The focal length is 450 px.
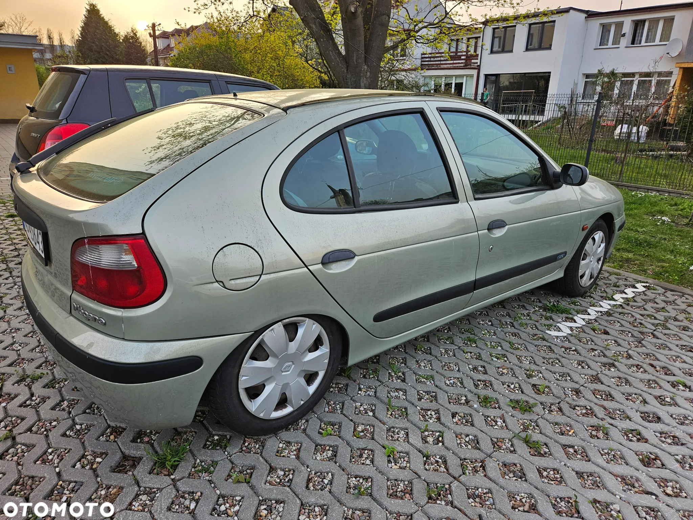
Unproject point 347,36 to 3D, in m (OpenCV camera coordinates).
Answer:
(0.02, -3.59, 7.30)

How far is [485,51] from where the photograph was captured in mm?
31734

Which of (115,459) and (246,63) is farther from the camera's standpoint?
(246,63)

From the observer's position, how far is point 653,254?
565 cm

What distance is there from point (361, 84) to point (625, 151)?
651 cm

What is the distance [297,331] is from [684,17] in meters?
31.8

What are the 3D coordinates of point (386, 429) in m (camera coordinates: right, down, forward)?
(0.21, 0.91, 2.44)

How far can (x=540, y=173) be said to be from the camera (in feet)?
11.3

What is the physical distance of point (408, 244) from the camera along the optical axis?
8.29ft

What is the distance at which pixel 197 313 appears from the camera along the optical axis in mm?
1846

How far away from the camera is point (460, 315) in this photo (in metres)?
3.13

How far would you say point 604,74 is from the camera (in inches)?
1042

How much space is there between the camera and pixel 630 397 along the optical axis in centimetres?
284

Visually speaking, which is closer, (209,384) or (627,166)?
(209,384)

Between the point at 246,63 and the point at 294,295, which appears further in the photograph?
the point at 246,63

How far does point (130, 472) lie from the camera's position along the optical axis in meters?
2.08

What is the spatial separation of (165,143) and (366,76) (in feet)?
19.5

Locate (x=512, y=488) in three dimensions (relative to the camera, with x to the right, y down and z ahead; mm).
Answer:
(768, 1057, 2109)

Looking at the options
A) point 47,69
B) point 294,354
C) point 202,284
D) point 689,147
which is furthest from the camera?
point 47,69

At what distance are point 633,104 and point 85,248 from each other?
1161 centimetres

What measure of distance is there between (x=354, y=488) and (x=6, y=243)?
15.6ft

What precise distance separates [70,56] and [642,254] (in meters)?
49.9

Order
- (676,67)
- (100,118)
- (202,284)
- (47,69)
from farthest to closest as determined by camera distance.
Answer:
(47,69)
(676,67)
(100,118)
(202,284)
